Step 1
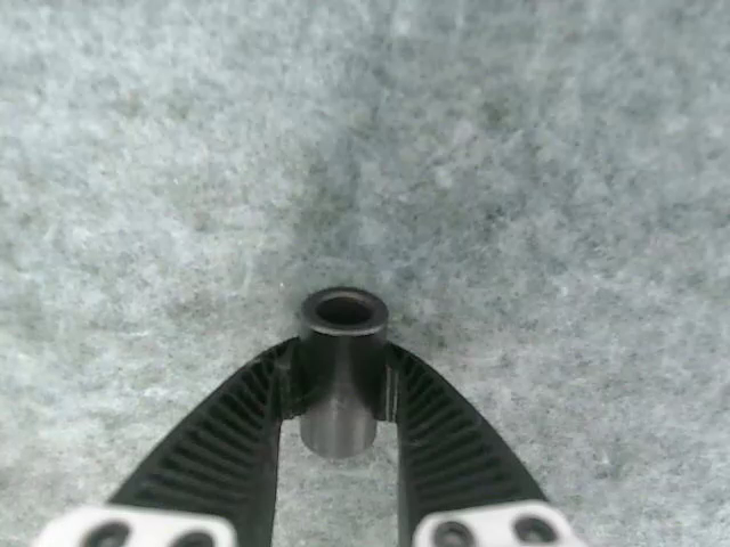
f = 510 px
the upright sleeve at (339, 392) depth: 0.107 m.
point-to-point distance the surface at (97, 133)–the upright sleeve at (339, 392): 0.074 m.
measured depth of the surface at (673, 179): 0.107 m.
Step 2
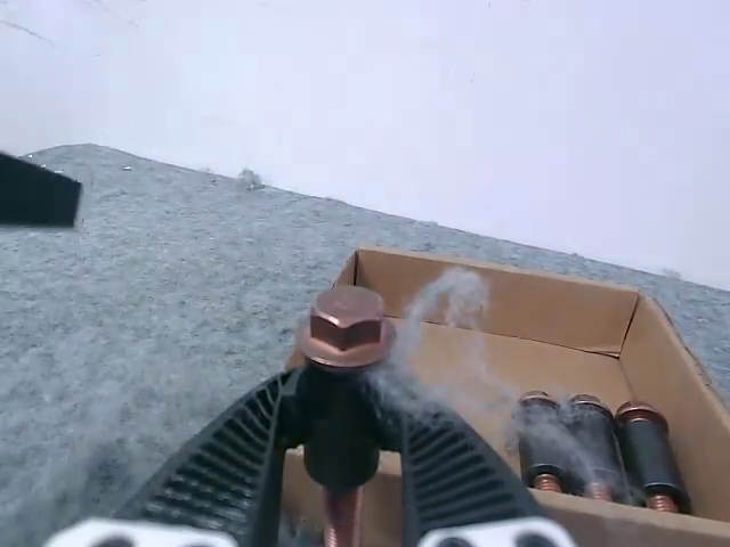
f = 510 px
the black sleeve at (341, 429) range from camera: 0.106 m.
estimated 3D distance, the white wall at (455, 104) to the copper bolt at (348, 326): 0.354 m.
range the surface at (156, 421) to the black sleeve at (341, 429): 0.142 m.
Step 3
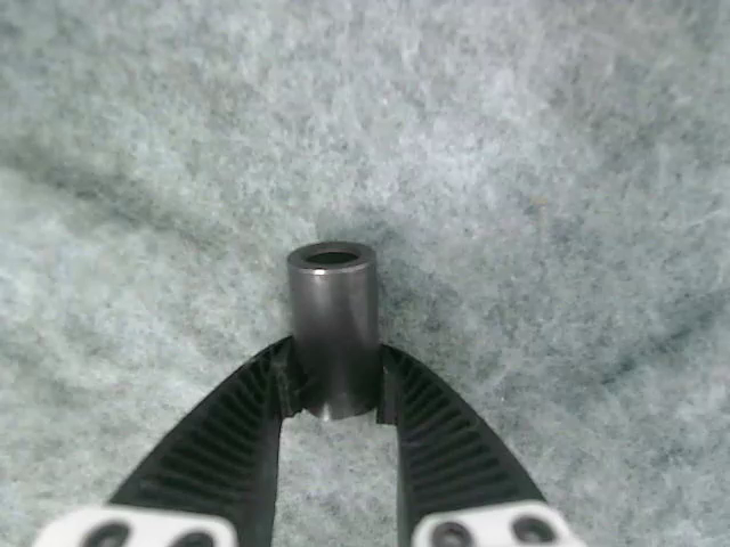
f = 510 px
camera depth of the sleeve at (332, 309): 0.102 m.
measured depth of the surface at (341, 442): 0.128 m.
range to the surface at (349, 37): 0.105 m.
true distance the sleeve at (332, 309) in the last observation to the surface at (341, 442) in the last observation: 0.043 m.
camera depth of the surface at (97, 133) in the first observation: 0.107 m.
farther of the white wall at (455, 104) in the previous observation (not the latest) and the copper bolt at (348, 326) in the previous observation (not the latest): The white wall.
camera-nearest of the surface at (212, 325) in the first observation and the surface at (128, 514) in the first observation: The surface at (128, 514) in the first observation.
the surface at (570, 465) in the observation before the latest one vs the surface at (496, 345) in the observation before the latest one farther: The surface at (496, 345) in the observation before the latest one.
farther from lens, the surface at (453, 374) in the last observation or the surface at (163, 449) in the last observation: The surface at (453, 374) in the last observation.
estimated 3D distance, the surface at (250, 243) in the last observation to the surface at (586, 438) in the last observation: 0.097 m.
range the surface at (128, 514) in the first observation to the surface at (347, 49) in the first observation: 0.087 m.
